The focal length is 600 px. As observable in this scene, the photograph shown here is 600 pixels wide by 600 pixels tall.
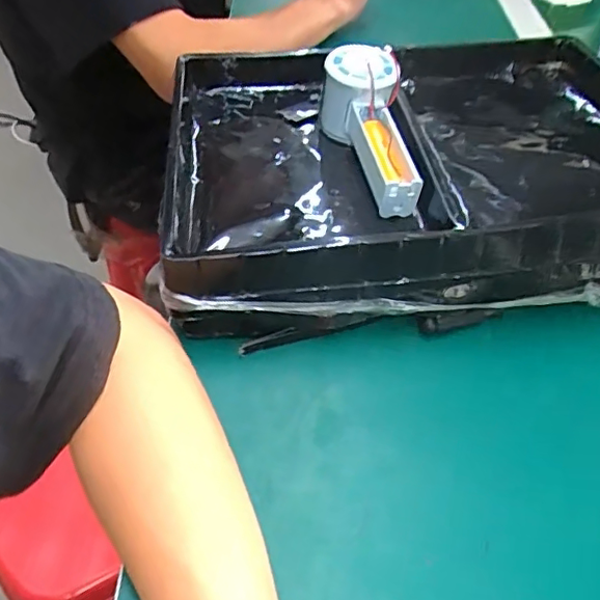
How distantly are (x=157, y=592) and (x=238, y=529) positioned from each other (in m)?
0.04

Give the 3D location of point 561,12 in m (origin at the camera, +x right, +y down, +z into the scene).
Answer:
(0.408, -0.449, 0.949)

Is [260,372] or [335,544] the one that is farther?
[260,372]

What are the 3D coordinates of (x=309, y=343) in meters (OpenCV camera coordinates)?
(0.007, 0.029, 0.402)

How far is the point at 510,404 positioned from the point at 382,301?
0.328 ft

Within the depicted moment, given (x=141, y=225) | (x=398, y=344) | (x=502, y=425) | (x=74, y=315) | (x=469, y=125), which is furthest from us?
(x=141, y=225)

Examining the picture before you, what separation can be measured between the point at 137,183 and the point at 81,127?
3.98 inches

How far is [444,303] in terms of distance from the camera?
395 millimetres

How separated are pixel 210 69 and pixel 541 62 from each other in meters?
0.32

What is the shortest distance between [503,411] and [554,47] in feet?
1.24

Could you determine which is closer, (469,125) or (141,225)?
(469,125)

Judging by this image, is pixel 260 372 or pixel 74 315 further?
pixel 260 372

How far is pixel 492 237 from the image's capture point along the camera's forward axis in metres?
0.37

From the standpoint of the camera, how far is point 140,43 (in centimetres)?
54.8

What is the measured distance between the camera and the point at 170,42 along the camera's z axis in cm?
56.0

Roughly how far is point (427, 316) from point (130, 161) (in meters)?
0.55

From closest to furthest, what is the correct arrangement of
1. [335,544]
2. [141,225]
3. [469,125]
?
[335,544], [469,125], [141,225]

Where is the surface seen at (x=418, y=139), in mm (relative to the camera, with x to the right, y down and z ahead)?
(89, -120, 452)

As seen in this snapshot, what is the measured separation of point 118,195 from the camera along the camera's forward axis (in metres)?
0.88

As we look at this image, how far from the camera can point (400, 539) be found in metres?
0.32

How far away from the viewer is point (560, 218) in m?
0.38

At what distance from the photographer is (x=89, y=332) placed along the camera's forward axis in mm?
287

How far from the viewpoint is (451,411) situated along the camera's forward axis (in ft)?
1.22
